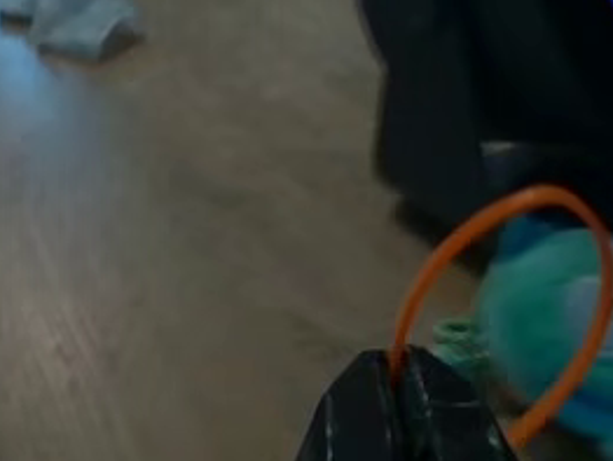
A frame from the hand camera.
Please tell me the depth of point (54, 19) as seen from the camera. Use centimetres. Estimated at 56.7 centimetres.
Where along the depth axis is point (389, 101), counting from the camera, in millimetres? Maybe 321 millimetres.
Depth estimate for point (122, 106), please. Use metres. Maybe 0.458 metres.
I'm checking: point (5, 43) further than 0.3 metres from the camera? Yep.
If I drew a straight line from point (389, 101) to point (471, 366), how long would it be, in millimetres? It comes to 101 millimetres.
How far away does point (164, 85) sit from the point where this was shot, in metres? Depth: 0.480 metres.
